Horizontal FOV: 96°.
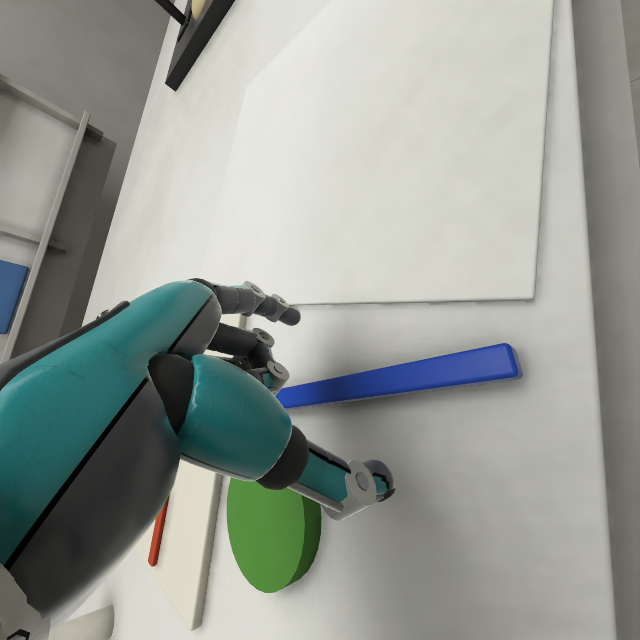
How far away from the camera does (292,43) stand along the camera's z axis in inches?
11.40

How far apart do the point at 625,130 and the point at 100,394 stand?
0.239 m

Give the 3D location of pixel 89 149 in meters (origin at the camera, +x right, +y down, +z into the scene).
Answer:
(-1.074, -0.795, 1.340)

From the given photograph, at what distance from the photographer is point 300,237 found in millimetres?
207

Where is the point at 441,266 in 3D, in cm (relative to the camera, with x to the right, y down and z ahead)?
(5.5, -2.4, 12.9)

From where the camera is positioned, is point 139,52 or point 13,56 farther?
point 139,52

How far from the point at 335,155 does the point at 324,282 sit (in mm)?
94

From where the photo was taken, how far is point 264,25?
0.366 m

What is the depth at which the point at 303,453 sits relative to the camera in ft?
0.218

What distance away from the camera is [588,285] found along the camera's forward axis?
96 mm

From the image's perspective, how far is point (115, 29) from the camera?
199.6 cm

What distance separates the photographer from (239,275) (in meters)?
0.256

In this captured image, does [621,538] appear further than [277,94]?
No

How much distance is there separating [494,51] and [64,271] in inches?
64.60

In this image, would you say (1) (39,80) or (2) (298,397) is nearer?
(2) (298,397)

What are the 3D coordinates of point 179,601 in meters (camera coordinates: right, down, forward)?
(-0.097, 0.195, 0.199)

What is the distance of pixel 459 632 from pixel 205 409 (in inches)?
4.83

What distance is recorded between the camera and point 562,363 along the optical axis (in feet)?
0.315

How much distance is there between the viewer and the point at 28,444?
1.40 inches

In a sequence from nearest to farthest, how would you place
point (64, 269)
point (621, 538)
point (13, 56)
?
1. point (621, 538)
2. point (64, 269)
3. point (13, 56)

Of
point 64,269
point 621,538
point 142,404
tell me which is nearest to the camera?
point 142,404

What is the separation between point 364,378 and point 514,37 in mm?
169

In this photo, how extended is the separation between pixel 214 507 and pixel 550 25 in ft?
1.044
